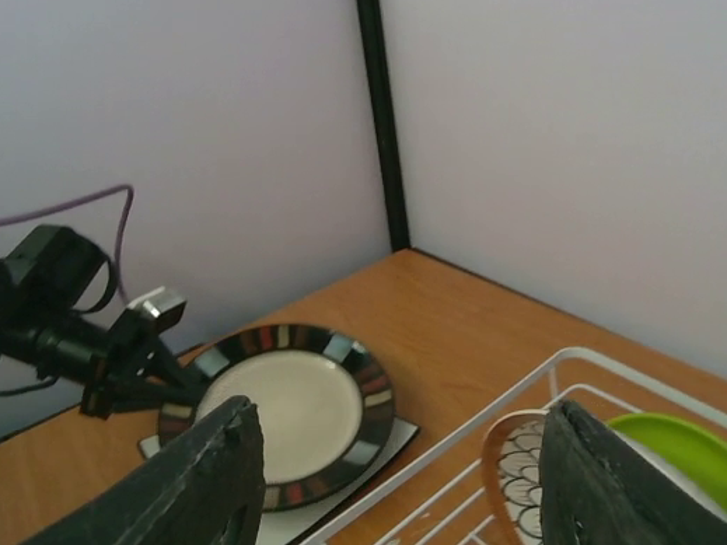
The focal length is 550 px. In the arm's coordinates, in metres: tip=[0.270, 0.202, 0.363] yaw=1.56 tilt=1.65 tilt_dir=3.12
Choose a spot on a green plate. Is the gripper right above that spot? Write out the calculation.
Green plate: pixel (696, 451)
Where the gripper would land: below the image
Error right in the image ≈ 0.177 m
Error up in the image ≈ 0.198 m
Image right, in the arm's axes = (cos(yaw), sin(yaw)) = (cos(1.56), sin(1.56)) = (0.011, 1.000)
Image up, in the arm's axes = (-sin(yaw), cos(yaw)) = (-1.000, 0.011)
Move = error right × image right + error up × image up = 0.177 × (0.011, 1.000) + 0.198 × (-1.000, 0.011) = (-0.196, 0.179) m
New position = tip + move = (0.270, 0.202) + (-0.196, 0.179) = (0.074, 0.381) m
Distance to move = √((-0.196)² + 0.179²) = 0.265 m
Lined up (within 0.02 m)? 0.265 ≥ 0.02, so no
